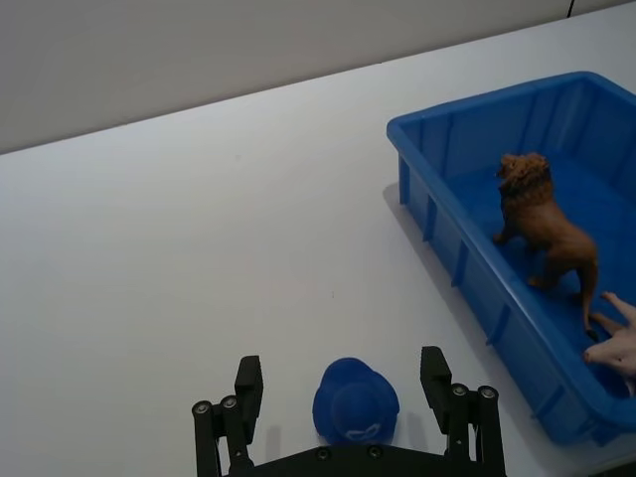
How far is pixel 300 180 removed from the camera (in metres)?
0.37

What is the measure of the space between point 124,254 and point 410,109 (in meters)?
0.32

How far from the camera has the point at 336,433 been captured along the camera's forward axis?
0.20 meters

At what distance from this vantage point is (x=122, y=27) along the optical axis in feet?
1.41

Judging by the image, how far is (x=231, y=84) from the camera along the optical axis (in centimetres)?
50.3

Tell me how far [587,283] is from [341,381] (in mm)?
155

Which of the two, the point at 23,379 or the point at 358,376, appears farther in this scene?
the point at 23,379

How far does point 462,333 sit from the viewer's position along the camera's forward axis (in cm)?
24.9

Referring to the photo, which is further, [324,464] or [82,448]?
[82,448]

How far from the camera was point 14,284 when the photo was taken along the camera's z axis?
0.31 meters

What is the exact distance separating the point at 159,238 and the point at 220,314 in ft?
0.34

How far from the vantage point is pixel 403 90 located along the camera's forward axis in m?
0.46

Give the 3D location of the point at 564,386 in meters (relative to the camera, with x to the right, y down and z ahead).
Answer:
(0.101, 0.063, 0.159)

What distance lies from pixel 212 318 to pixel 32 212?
237 millimetres

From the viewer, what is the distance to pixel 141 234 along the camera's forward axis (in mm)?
338

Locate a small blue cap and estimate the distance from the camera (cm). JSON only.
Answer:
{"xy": [356, 400], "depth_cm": 19.7}

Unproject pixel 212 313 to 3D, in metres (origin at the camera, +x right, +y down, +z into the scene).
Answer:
(-0.076, 0.057, 0.276)

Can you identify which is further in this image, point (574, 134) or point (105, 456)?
point (574, 134)
